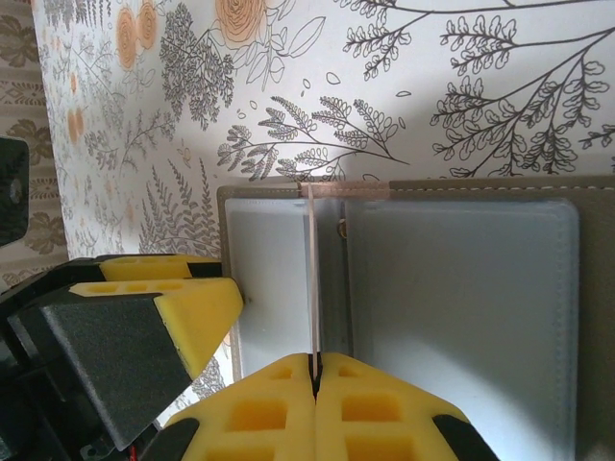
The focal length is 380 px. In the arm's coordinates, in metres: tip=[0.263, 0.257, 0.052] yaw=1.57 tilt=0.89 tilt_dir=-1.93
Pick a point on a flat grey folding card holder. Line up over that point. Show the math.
Flat grey folding card holder: pixel (461, 307)
Where the gripper would land: (395, 334)
Gap right in the picture ~ 0.021 m
Gap up in the picture ~ 0.014 m
Picture right, in the arm's axes = (cos(yaw), sin(yaw)) = (cos(1.57), sin(1.57)) = (0.001, 1.000)
Picture up, in the arm's axes = (-sin(yaw), cos(yaw)) = (-1.000, 0.001)
Move = gap right * picture right + gap up * picture up = 0.021 * (0.001, 1.000) + 0.014 * (-1.000, 0.001) = (-0.014, 0.021) m
New position = tip + move = (0.263, 0.257) + (-0.014, 0.021) = (0.249, 0.278) m
Length of the move = sqrt((-0.014)**2 + 0.021**2) = 0.025 m
Lined up to begin with (within 0.02 m)? 0.025 >= 0.02, so no
